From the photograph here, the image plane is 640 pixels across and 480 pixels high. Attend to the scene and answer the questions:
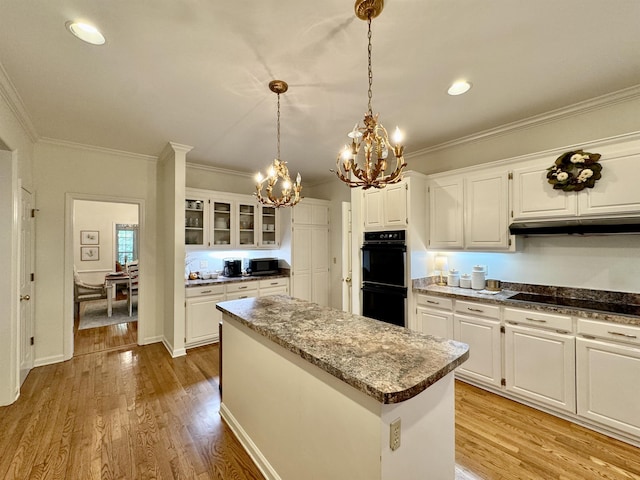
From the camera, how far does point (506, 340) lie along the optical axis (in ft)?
8.31

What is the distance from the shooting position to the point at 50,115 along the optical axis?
272 cm

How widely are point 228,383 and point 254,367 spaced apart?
23.1 inches

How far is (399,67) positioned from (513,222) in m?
1.86

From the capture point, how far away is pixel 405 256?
10.5 feet

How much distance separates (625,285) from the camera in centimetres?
236

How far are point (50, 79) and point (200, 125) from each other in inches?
45.3

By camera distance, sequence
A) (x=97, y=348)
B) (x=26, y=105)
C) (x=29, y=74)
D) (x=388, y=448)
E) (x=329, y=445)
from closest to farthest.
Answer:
(x=388, y=448) → (x=329, y=445) → (x=29, y=74) → (x=26, y=105) → (x=97, y=348)

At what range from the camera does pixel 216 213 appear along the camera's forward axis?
4.38m

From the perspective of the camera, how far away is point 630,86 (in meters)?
2.24

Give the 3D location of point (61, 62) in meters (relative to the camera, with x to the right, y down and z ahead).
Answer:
(-1.80, -1.23, 1.94)

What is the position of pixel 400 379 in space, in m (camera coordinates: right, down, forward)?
(0.31, 0.54, 1.08)

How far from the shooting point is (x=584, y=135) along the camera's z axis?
255cm

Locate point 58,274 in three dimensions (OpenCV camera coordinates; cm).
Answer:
(-319, 42, 339)

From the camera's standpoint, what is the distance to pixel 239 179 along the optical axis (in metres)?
4.95

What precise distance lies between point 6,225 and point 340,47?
3.18 metres

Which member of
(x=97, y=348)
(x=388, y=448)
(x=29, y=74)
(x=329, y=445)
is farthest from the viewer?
(x=97, y=348)

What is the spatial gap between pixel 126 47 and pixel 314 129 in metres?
1.76

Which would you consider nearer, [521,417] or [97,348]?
[521,417]

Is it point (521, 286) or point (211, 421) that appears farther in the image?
point (521, 286)

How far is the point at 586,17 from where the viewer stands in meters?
1.57

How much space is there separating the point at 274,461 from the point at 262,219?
12.2 ft

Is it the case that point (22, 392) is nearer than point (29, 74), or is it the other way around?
point (29, 74)
